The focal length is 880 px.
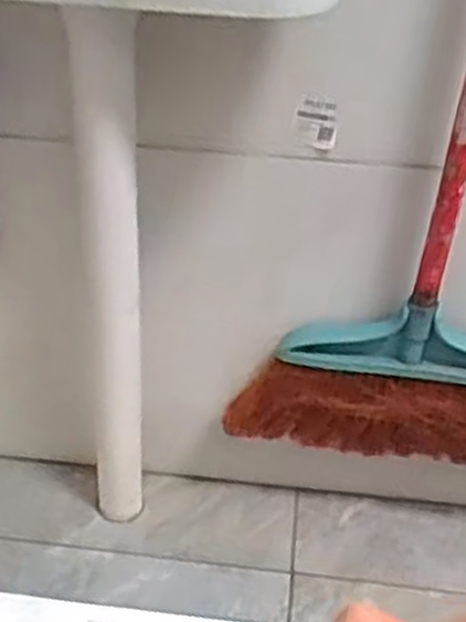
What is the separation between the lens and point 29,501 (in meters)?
0.961

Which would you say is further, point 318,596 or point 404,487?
point 404,487

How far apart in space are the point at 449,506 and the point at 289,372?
0.280 metres

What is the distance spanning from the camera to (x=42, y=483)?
38.72 inches

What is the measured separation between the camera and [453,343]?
2.706 ft

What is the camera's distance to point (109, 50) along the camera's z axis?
0.660 m

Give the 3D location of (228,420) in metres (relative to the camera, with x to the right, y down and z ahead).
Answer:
(-0.005, 0.112, 0.892)

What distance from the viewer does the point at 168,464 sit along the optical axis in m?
0.990

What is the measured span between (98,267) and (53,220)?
61 millimetres

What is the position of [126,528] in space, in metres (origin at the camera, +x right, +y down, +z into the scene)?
(-0.115, 0.236, 0.928)

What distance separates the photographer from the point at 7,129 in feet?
2.552

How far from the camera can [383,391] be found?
853 millimetres

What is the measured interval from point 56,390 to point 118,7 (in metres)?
0.467

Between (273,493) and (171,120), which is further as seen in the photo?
(273,493)

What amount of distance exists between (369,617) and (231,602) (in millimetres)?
597

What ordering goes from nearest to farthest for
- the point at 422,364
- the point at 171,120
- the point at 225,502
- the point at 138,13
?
1. the point at 138,13
2. the point at 171,120
3. the point at 422,364
4. the point at 225,502

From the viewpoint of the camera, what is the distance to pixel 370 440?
0.887 metres

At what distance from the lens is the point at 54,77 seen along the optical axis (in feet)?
2.342

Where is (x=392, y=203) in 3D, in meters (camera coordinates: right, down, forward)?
(0.140, -0.090, 0.824)

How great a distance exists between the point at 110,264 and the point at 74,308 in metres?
0.092

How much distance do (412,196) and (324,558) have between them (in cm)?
37.7

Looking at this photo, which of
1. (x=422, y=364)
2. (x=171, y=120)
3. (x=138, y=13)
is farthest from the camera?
(x=422, y=364)

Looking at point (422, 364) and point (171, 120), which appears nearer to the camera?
point (171, 120)
